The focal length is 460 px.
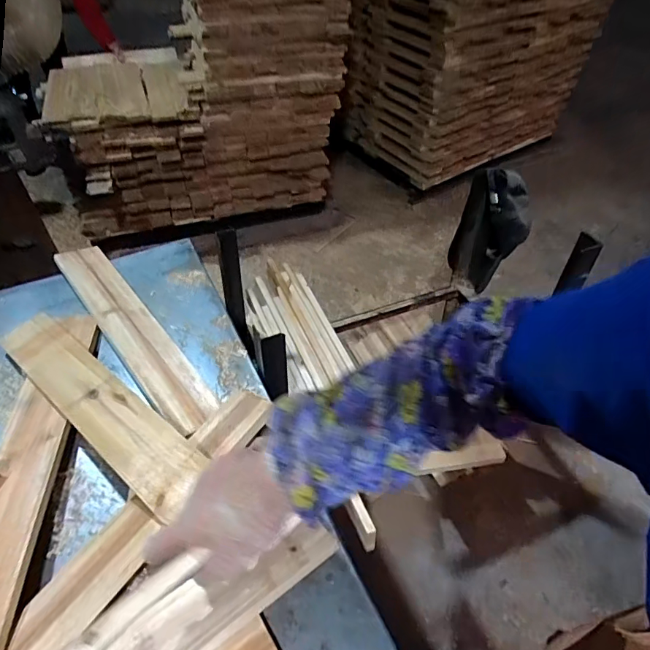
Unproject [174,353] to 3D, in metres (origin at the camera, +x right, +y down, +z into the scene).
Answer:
(-0.236, 0.045, 0.719)

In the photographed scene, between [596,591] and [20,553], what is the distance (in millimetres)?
1251

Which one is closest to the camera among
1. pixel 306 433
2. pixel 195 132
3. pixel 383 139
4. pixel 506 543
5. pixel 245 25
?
pixel 306 433

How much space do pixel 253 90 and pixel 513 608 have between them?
5.963ft

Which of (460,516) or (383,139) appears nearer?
(460,516)

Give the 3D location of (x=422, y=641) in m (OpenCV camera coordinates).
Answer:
(0.228, 0.740, 1.069)

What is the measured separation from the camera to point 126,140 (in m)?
1.577

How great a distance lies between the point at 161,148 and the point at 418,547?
5.011ft

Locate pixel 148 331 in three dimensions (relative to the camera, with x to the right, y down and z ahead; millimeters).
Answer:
(-287, 10, 745)

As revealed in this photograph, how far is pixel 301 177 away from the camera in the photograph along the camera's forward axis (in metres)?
2.021

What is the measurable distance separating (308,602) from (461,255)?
91.6 centimetres

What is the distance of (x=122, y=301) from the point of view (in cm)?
78.9

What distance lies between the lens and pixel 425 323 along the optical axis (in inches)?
57.41

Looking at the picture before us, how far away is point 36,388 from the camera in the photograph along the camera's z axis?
65.1cm

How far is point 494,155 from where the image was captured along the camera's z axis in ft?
7.347

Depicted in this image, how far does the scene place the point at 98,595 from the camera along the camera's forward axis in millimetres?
462

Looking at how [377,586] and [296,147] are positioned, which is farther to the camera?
[296,147]

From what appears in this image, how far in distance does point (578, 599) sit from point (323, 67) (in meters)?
2.016

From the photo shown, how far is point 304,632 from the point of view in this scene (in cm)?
49.3

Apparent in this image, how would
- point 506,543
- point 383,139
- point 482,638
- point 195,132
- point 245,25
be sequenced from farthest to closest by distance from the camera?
point 383,139 → point 195,132 → point 245,25 → point 506,543 → point 482,638

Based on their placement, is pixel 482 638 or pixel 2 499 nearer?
pixel 2 499

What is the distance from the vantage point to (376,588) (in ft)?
3.667

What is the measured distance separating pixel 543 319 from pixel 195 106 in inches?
65.17
